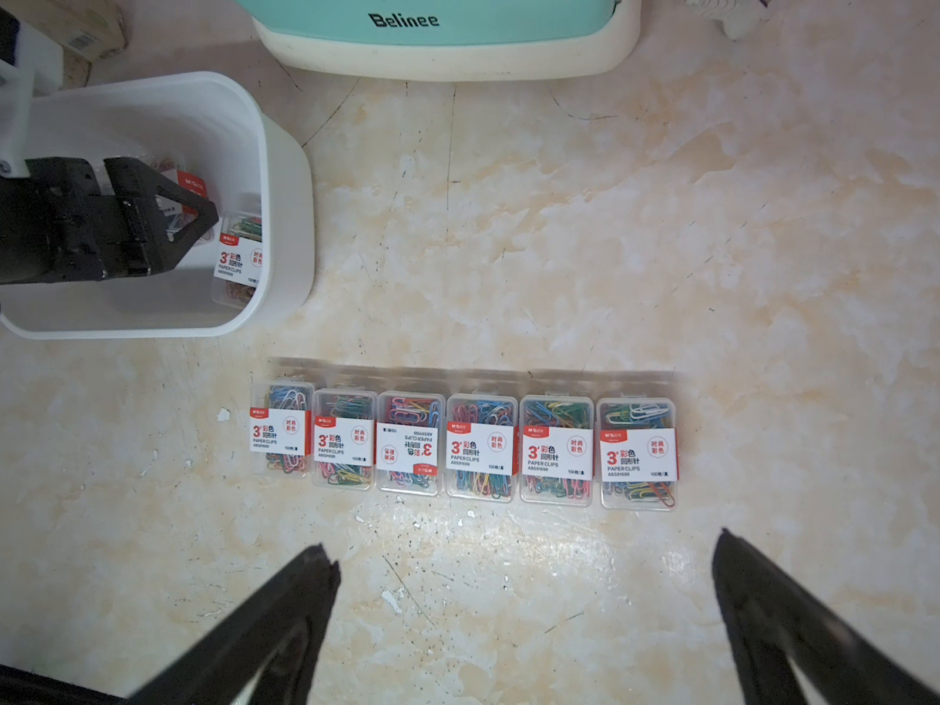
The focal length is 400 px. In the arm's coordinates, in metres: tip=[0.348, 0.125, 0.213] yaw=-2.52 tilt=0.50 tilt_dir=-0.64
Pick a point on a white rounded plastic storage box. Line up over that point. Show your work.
White rounded plastic storage box: pixel (193, 116)
Going straight down, the gripper lands at: (569, 424)
Offset right in the picture ≈ -0.283 m
Offset up in the picture ≈ 0.210 m
Picture right, in the arm's axes = (cos(yaw), sin(yaw)) = (cos(-2.52), sin(-2.52)) = (-0.813, -0.582)
Picture up, in the arm's axes = (-sin(yaw), cos(yaw)) = (0.582, -0.813)
Move = offset right · picture right + offset up · picture up = -0.283 · (-0.813, -0.582) + 0.210 · (0.582, -0.813) = (0.352, -0.006) m
Target = tip + move = (0.348, 0.125) + (0.352, -0.006) = (0.700, 0.119) m
Length of the move = √(0.352² + (-0.006)²) = 0.352 m
Lined up before moving (within 0.02 m)? 0.352 ≥ 0.02, so no
